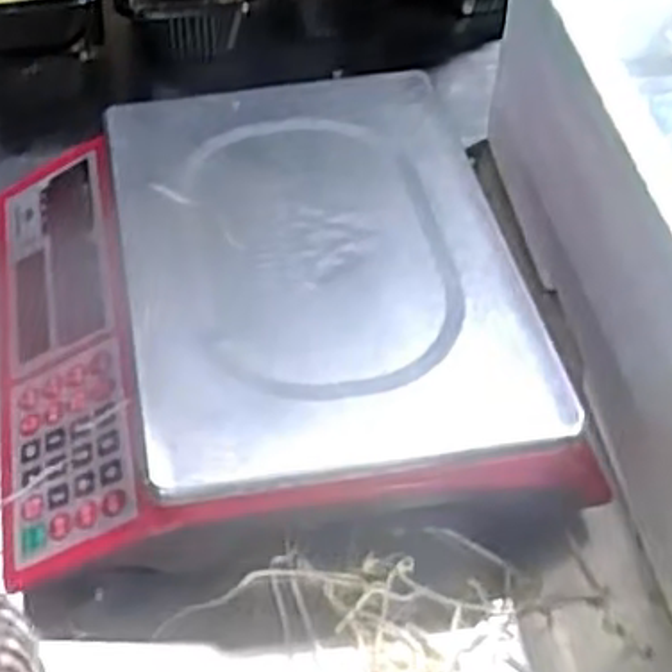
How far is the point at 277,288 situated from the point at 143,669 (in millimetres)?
215

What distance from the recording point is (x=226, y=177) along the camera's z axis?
653 millimetres

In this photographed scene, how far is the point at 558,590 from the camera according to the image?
2.031 ft

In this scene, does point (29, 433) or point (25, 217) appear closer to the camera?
point (29, 433)

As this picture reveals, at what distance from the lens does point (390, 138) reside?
2.251 feet

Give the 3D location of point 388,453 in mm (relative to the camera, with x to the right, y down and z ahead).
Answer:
(25, 57, 547)

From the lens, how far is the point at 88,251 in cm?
67.0

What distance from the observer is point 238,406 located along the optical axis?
549 millimetres

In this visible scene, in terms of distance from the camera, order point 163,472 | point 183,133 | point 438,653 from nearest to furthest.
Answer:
point 163,472, point 438,653, point 183,133

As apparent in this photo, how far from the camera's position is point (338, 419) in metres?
0.552

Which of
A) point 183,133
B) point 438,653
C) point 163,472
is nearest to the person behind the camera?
point 163,472

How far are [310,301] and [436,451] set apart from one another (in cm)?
10.7

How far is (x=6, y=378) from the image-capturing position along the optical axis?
64.4cm

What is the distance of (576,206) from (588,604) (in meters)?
0.233

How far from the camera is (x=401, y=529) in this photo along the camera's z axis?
2.051 feet

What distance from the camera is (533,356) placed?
581 millimetres

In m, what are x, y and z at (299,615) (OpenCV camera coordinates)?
(-0.022, 0.152, 0.603)

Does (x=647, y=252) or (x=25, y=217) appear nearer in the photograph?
(x=647, y=252)

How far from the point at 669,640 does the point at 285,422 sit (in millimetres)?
237

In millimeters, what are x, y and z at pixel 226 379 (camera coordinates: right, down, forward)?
(-57, 22, 555)

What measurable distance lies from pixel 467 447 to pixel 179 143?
0.267m

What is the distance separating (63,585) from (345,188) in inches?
11.06

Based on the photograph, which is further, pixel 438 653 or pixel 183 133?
pixel 183 133
